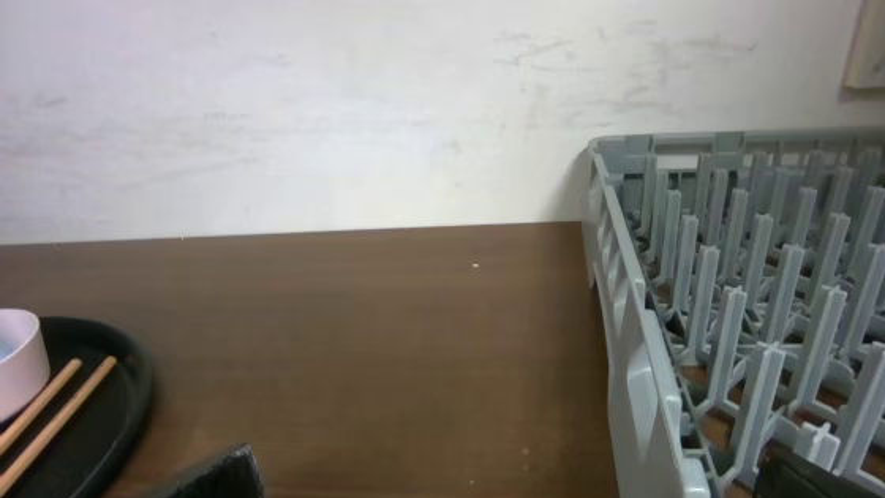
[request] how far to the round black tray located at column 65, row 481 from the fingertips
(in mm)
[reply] ~349 mm.
